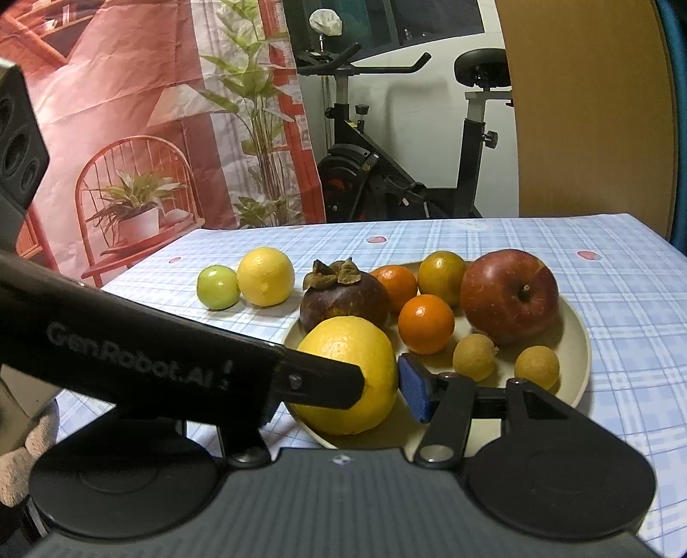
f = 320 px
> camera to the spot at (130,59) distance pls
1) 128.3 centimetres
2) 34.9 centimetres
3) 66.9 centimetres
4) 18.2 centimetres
3)
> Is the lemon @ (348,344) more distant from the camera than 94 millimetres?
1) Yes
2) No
1)
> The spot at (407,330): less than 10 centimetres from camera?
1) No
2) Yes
1)
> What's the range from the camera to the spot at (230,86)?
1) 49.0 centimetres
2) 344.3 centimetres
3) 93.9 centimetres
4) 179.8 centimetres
3)
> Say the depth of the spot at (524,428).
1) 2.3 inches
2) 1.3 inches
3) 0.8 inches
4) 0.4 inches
1)
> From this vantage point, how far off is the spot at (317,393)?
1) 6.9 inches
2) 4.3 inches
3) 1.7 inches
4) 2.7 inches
2)
